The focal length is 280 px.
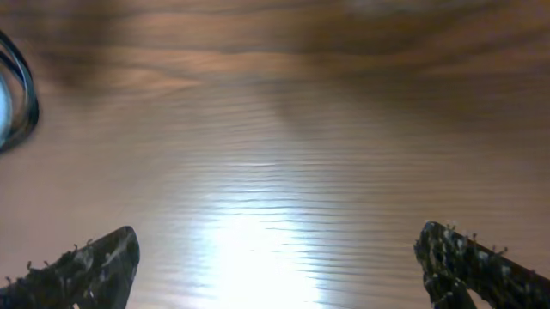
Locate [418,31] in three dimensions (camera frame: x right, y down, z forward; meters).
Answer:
(0.090, -0.075, 0.170)

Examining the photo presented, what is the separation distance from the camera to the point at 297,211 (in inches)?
7.68

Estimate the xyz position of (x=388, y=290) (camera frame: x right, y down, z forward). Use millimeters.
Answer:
(80, 95, 191)

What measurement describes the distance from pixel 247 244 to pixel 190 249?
0.148 feet

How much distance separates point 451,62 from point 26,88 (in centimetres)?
30.9

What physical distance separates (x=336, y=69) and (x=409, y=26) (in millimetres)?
50

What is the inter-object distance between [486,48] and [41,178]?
0.33 m

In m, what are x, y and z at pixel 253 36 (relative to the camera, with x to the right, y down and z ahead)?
(-0.013, -0.078, 0.186)

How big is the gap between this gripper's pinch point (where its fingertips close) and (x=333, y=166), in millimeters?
105

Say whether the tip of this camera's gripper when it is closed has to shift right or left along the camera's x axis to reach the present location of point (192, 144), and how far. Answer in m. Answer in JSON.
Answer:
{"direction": "left", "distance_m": 0.058}

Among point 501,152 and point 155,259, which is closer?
point 501,152

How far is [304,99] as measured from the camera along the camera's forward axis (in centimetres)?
18.6

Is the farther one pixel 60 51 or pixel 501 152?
pixel 60 51

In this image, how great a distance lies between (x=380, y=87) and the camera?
17.7 centimetres

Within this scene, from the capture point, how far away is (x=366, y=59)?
0.18 metres

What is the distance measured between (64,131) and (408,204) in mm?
261

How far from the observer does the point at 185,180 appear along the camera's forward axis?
20.6cm

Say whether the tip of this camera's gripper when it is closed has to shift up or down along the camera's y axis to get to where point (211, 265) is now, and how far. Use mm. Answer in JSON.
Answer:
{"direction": "down", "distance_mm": 50}

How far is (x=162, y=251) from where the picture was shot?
21.6 centimetres

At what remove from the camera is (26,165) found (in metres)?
0.23

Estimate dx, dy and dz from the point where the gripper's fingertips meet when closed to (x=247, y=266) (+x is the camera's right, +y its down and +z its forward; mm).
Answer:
(-18, 49, 111)

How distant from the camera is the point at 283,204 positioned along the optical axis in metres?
0.20

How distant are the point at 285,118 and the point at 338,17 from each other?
0.07 metres

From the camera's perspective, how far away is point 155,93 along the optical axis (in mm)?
202

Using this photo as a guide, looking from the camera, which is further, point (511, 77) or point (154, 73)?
point (154, 73)
